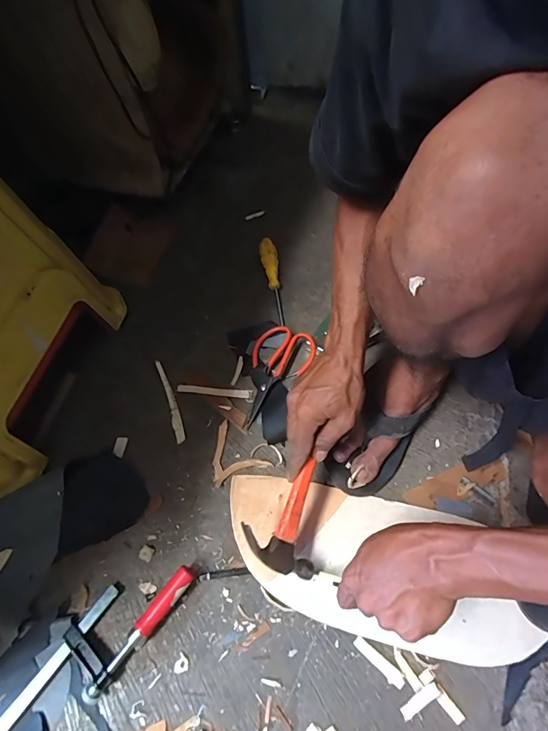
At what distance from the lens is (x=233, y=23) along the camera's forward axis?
821mm

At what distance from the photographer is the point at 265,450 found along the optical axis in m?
0.550

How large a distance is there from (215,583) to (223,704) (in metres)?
0.115

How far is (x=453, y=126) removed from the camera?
0.589 ft

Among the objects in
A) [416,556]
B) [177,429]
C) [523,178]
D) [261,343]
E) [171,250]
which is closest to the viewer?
[523,178]

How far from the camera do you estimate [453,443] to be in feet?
1.806

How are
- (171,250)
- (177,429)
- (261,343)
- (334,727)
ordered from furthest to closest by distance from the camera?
(171,250) → (261,343) → (177,429) → (334,727)

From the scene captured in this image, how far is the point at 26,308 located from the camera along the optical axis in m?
0.469

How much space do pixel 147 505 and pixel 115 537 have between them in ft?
0.175

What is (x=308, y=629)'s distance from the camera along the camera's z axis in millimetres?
450

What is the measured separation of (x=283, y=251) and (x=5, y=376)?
49.2 centimetres

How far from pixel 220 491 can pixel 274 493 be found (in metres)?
0.075

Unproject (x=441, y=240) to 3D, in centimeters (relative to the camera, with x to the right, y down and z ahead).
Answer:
(8.1, -6.0, 18.5)

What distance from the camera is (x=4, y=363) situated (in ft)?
1.452

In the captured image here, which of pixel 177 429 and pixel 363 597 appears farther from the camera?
pixel 177 429

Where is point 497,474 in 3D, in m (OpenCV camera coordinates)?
(0.307, 0.149, 0.527)

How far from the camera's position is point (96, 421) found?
22.46 inches

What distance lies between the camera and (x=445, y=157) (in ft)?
0.581

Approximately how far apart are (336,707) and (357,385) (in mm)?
348

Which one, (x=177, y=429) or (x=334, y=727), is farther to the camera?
(x=177, y=429)

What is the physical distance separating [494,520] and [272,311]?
1.461 ft

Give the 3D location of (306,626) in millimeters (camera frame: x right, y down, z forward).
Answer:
(38, 306, 452)
